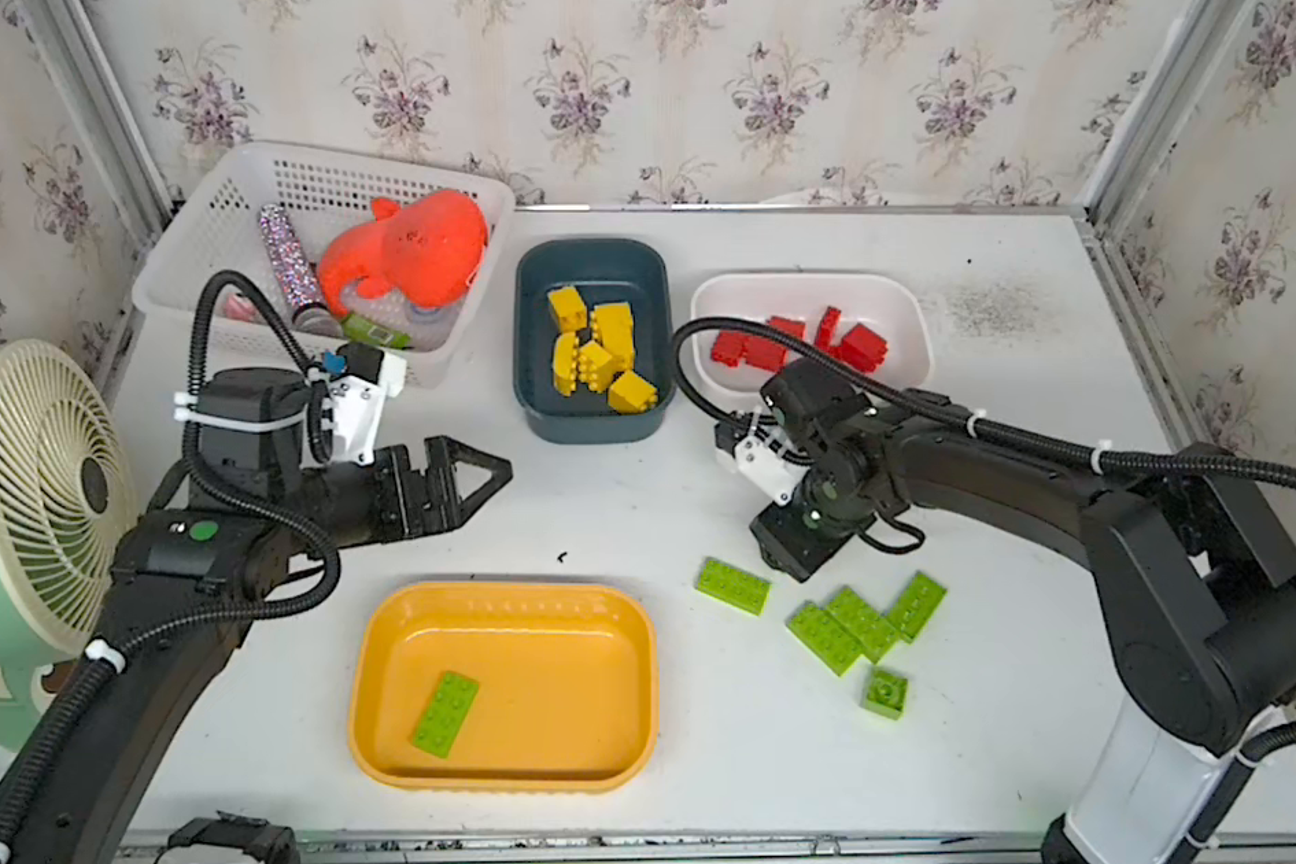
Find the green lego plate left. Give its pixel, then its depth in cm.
(440, 722), 83.3 cm
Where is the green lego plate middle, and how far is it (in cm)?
(872, 630), 88.6 cm
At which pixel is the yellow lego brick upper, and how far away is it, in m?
(630, 392), 1.034 m
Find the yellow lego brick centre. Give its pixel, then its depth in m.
(610, 324), 1.093 m
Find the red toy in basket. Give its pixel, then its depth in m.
(427, 251), 1.071 m
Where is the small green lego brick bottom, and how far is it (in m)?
(883, 691), 0.849 m
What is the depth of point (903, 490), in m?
0.679
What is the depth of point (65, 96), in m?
1.074
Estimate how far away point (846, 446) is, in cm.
71.1
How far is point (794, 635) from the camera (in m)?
0.898
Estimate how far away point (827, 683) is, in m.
0.872
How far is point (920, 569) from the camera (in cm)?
93.5
